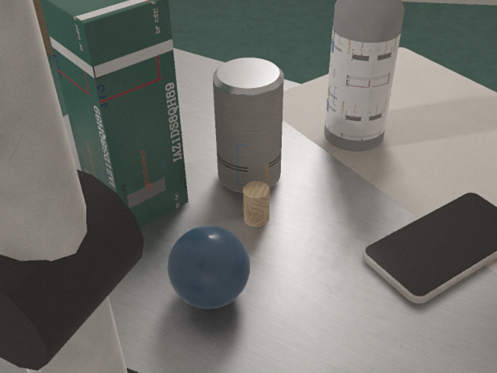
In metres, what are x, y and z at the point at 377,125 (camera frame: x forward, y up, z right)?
(0.635, 0.066, 0.139)

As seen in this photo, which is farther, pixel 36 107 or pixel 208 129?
pixel 208 129

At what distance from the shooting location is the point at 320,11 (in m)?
3.159

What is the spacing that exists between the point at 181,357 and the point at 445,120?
1.421ft

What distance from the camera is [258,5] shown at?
10.580ft

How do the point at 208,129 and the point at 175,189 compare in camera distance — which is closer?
the point at 175,189

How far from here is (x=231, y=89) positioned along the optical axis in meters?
0.523

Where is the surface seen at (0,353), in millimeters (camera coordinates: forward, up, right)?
(274, -78, -116)

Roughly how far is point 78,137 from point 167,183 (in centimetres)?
9.1

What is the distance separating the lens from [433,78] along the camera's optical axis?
0.777m

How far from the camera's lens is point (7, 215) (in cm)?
22.8

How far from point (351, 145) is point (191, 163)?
17.7 cm

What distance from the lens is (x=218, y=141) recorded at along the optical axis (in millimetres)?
574

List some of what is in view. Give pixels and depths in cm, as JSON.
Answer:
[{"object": "can", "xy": [248, 122], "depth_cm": 53.8}, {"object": "ball", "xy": [208, 266], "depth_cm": 44.2}]

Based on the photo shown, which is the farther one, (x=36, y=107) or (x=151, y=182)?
(x=151, y=182)

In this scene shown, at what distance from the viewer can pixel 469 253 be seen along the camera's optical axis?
51.7 centimetres

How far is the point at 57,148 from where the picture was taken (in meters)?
0.231

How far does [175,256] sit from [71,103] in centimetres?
16.9
